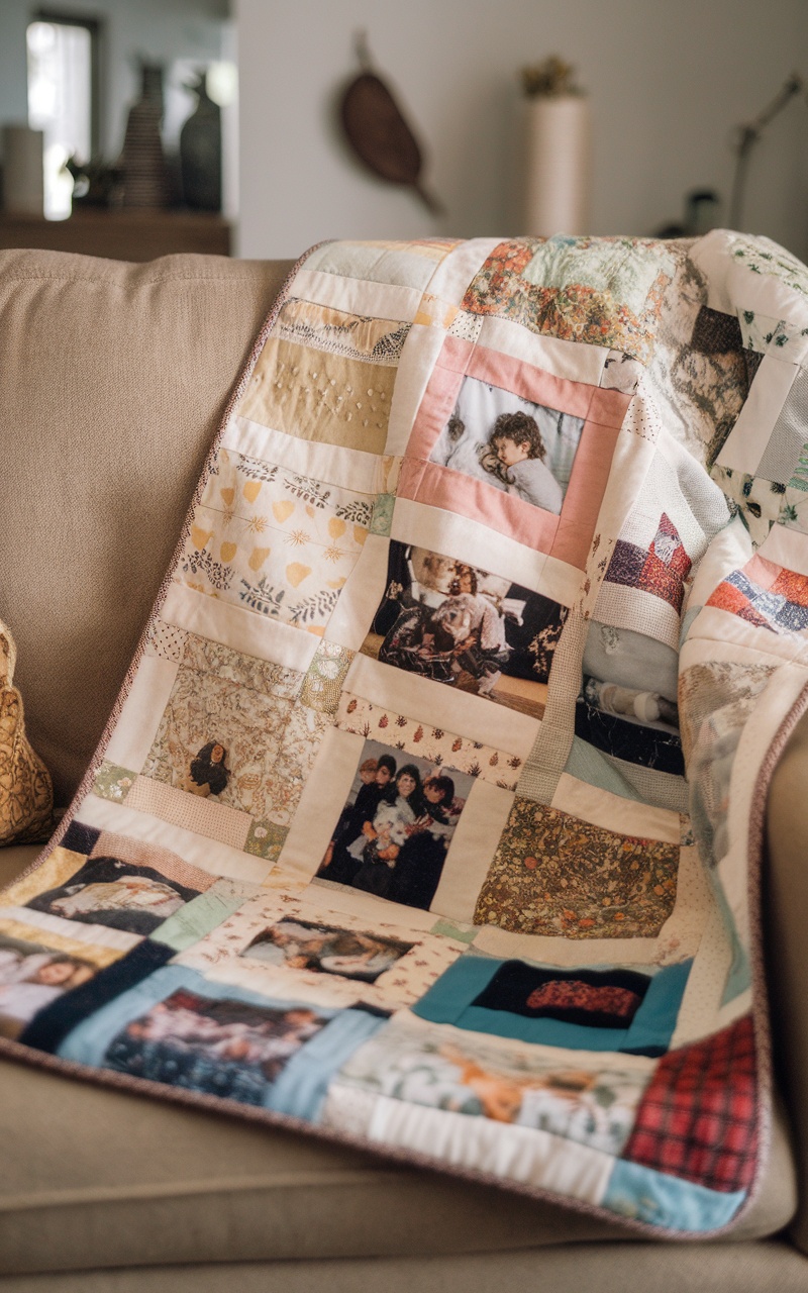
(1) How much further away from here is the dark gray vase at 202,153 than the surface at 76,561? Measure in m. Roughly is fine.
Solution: About 1.9 m
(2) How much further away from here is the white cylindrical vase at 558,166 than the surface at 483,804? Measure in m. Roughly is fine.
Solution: About 1.6 m
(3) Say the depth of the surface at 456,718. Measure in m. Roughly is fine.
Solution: About 1.7 m
